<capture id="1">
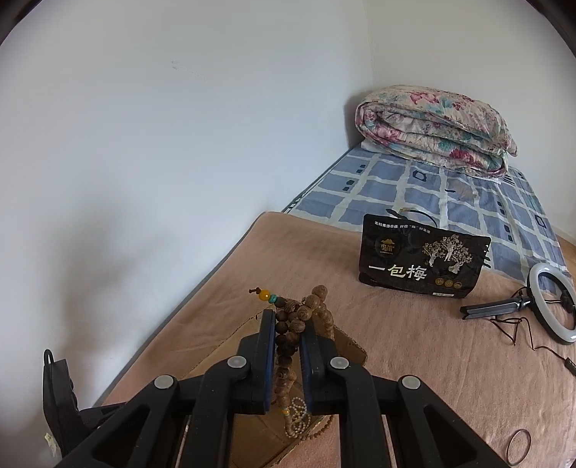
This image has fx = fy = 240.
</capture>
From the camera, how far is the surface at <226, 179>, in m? 0.501
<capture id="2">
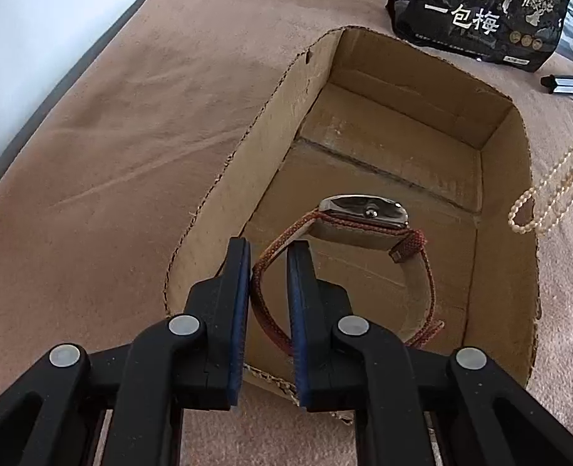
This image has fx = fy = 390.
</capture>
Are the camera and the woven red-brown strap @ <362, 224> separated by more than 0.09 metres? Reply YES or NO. YES.
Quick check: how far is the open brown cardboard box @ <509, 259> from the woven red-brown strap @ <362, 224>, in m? 0.148
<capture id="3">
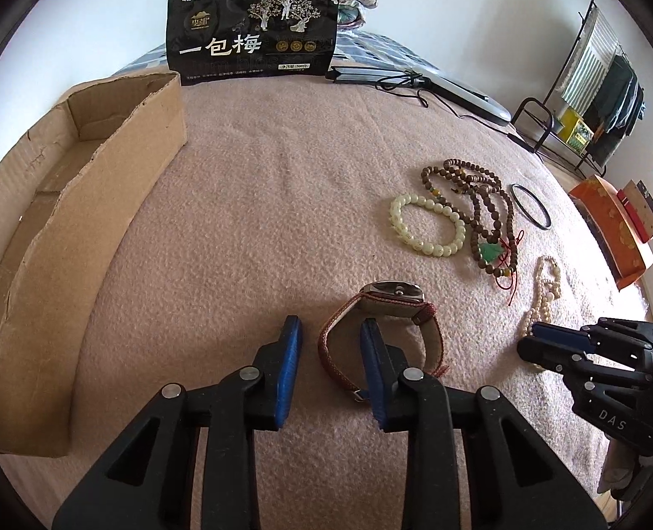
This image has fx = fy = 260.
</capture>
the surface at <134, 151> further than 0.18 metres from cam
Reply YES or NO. NO.
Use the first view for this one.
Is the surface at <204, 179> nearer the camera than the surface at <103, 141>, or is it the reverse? surface at <103, 141>
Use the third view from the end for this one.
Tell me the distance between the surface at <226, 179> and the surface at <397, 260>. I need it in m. 0.385
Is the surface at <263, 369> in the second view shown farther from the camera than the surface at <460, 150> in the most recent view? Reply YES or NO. NO.
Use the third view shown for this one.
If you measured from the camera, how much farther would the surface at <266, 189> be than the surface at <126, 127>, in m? 0.073
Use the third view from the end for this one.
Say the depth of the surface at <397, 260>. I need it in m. 0.384
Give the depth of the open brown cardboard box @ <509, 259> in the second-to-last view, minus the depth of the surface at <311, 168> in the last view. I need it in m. 0.029
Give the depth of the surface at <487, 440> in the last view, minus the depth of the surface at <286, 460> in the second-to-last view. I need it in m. -0.131
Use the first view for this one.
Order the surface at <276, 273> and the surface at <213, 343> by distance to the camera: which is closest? surface at <213, 343>
